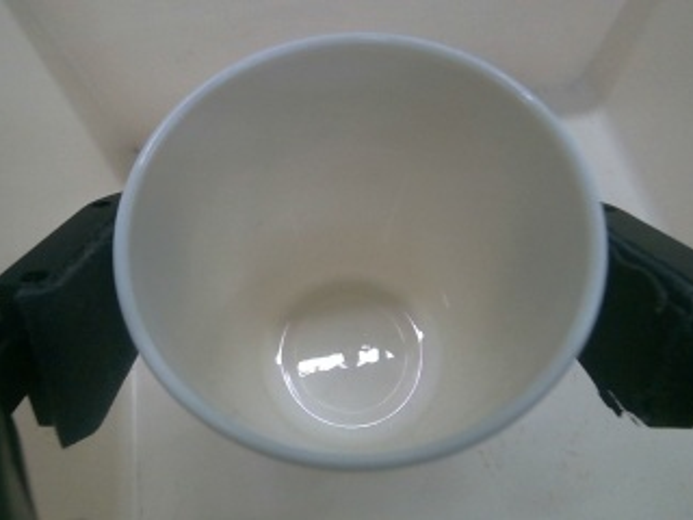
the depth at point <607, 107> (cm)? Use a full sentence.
Relative to the camera, point <607, 107> sits at a depth of 20.4 cm.

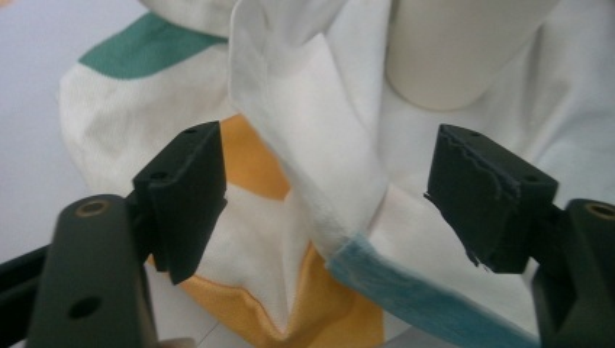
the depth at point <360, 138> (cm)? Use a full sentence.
Relative to the camera, point <360, 138> sits at a depth of 14.1 cm.

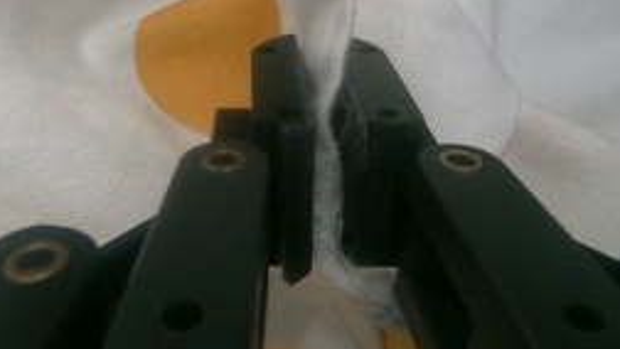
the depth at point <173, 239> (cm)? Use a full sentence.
Relative to the camera, point <173, 239> sits at a depth of 6.2 cm.

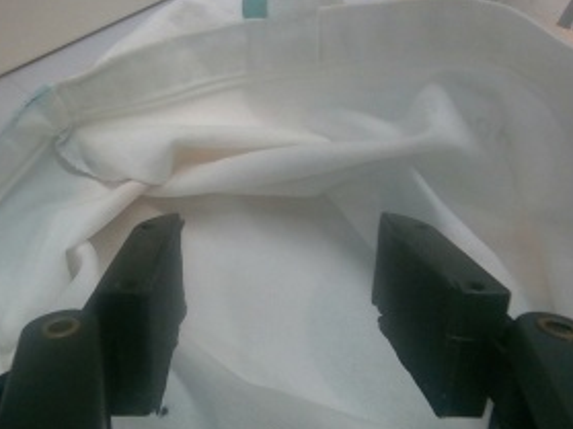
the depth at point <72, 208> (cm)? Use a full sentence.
Relative to the camera, point <72, 208> sits at a depth of 19.6 cm.

